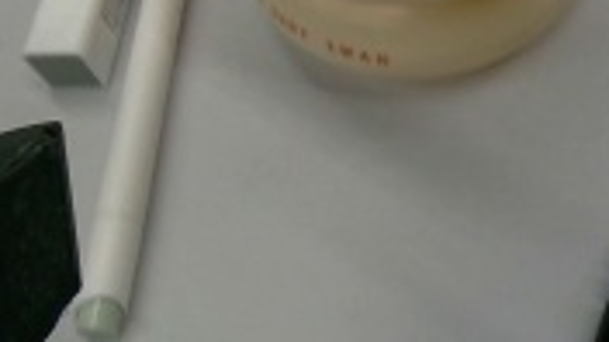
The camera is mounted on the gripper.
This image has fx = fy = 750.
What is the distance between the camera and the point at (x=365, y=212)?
~197 millimetres
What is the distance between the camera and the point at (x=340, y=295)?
~188 millimetres
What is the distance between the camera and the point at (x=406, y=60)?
~192 millimetres
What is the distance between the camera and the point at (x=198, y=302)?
~195 millimetres
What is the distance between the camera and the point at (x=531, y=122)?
~199 millimetres
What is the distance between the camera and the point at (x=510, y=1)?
~180 millimetres
